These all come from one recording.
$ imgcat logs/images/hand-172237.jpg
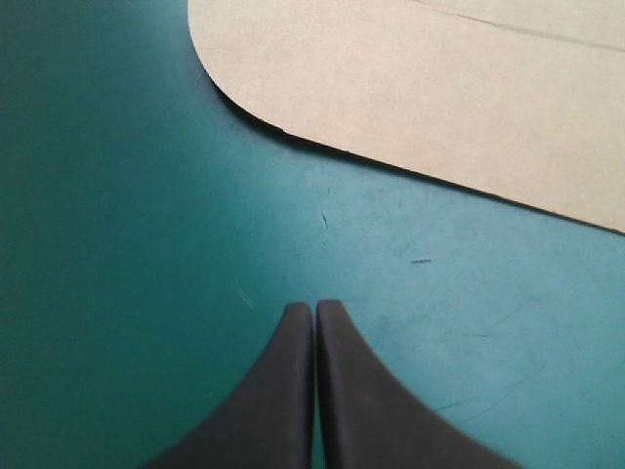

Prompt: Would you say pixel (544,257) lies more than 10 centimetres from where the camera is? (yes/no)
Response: Yes.

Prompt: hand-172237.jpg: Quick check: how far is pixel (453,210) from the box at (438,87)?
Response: 6.9 centimetres.

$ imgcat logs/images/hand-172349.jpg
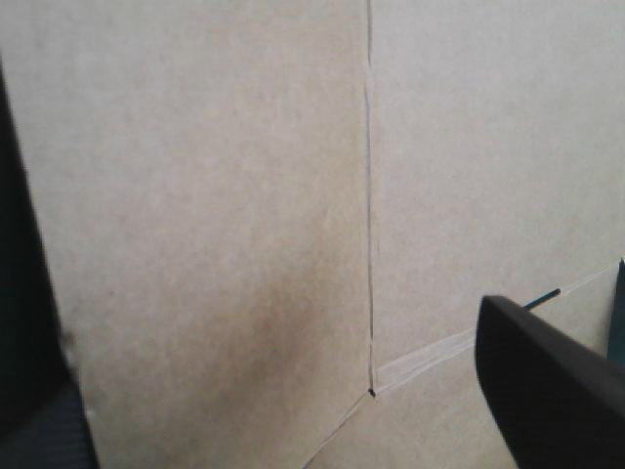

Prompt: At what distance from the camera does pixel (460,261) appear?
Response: 19.9 centimetres.

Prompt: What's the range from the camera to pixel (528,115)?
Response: 20.5 centimetres.

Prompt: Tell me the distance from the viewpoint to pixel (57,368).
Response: 8.9 centimetres.

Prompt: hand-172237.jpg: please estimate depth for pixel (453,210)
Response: 23.0 centimetres.

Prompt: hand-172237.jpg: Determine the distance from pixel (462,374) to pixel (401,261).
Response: 5.4 centimetres.

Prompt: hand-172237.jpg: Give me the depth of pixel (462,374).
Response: 20.4 centimetres.

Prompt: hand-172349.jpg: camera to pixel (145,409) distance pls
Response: 11.7 centimetres.

